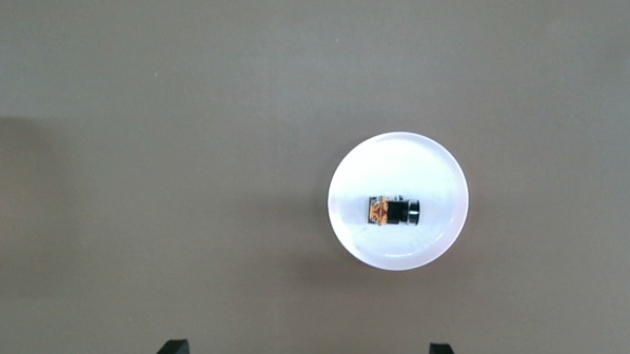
1. Along the approach axis only, how far from the fingertips to the white round plate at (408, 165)? Answer in millimetres. No need to be exact. Tell me briefly.
Approximately 389 mm.
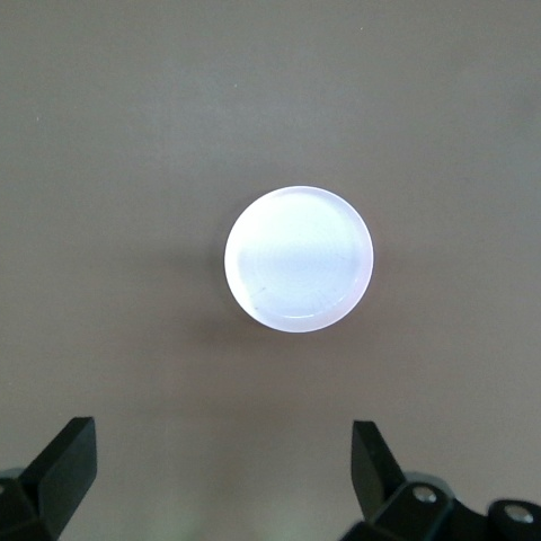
2. Along the approach axis only, how far from the fingertips to the white round plate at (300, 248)? Answer in millimetres. No need to be exact. Tell me briefly.
Approximately 398 mm.
